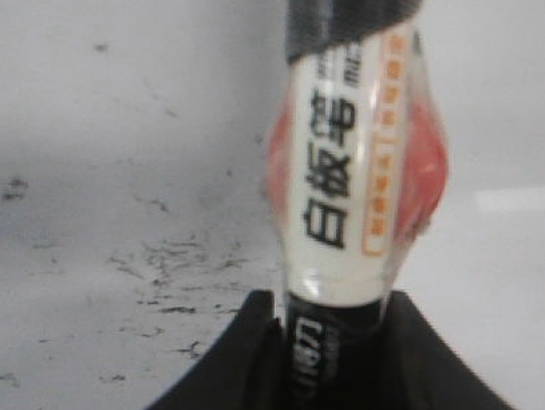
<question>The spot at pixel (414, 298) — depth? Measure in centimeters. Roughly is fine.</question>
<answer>17 centimeters.</answer>
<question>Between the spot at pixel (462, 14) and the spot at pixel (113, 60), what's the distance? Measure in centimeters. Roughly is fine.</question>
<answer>7 centimeters.</answer>
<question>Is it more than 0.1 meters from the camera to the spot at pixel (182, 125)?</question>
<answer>Yes.</answer>
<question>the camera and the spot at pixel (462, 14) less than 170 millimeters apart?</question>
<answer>Yes.</answer>
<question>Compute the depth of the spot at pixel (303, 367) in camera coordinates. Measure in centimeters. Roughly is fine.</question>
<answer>10 centimeters.</answer>
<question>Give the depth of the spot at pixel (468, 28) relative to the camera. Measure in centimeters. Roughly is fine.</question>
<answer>12 centimeters.</answer>
